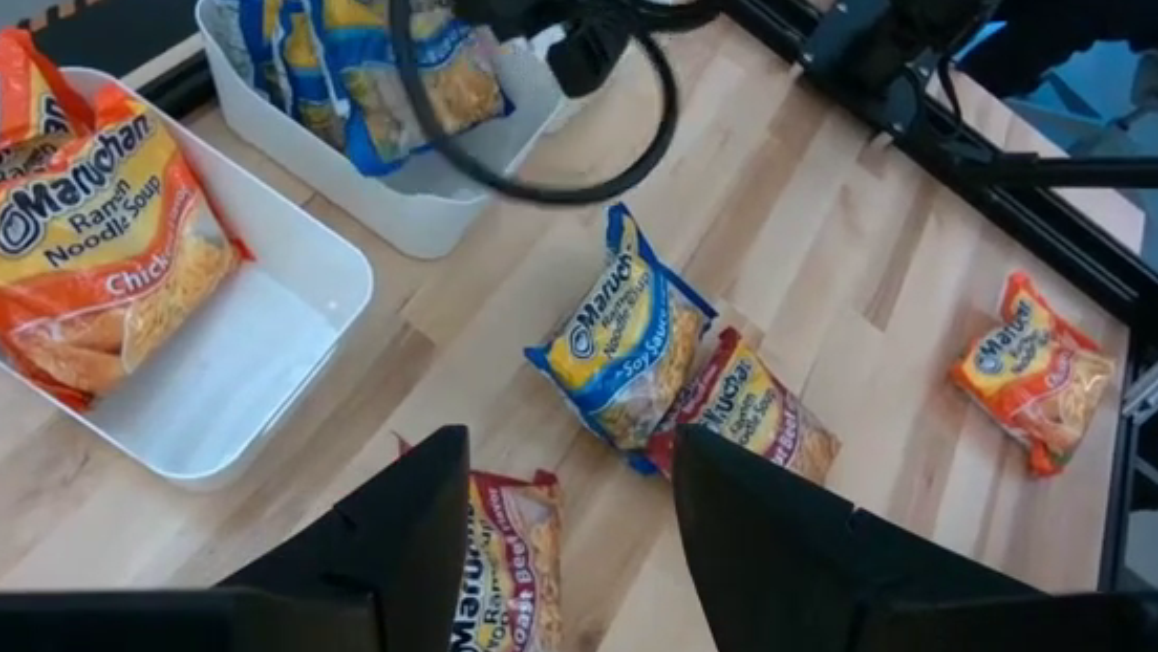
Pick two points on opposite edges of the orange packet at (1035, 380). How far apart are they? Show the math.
Actual size ~ 10.5 cm
Endpoints: (987, 334), (1085, 428)
Apparent size = sqrt((1085 - 987)**2 + (428 - 334)**2) = 136 px
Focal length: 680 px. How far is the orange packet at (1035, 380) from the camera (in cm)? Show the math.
Depth = focal length * actual size / apparent size = 680 * 10.5 / 136 = 52.5 cm
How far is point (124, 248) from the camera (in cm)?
31.0
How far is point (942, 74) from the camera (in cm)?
64.4
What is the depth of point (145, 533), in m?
0.34
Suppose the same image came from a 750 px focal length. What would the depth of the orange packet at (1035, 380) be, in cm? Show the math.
Depth = focal length * actual size / apparent size = 750 * 10.5 / 136 = 57.9 cm
